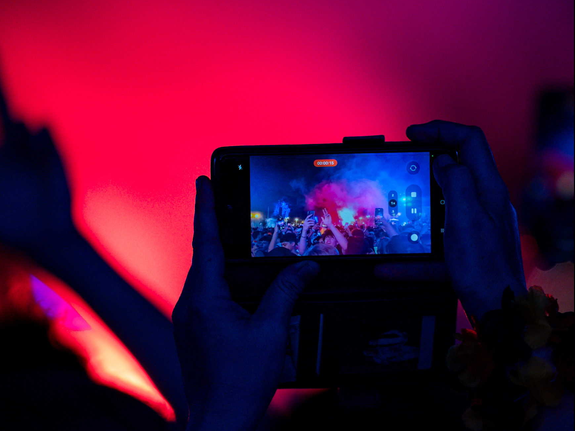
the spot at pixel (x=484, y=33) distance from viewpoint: 40.4 cm
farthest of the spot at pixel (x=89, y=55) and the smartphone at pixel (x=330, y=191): The spot at pixel (x=89, y=55)
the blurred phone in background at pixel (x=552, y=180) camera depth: 40.9 cm
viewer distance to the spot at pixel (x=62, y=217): 40.1 cm
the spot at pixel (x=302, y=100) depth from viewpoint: 40.1 cm
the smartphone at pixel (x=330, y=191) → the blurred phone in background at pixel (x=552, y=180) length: 22.3 cm
